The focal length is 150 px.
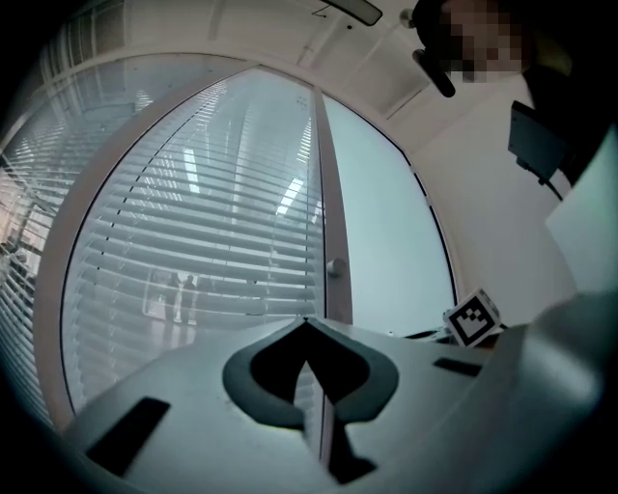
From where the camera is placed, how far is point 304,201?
10.66 inches

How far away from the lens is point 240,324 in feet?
0.54

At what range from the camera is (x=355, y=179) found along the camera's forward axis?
17.37 inches

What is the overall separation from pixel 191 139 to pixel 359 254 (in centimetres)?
43.7

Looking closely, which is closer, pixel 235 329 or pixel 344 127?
pixel 235 329

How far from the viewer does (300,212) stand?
25.9cm

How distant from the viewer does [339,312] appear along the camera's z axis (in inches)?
8.29

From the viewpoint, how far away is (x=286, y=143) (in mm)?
308

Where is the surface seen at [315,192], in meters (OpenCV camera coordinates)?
(0.014, -0.114, 0.290)

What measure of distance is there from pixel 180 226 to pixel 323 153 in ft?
1.17

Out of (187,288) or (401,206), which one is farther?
(401,206)

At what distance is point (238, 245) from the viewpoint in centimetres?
19.6

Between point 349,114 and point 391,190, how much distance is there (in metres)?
0.67

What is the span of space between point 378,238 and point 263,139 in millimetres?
393

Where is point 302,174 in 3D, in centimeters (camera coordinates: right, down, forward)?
(-1.3, -15.8, 29.4)

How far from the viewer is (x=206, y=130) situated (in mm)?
215

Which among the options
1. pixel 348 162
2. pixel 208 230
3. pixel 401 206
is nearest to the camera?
pixel 208 230
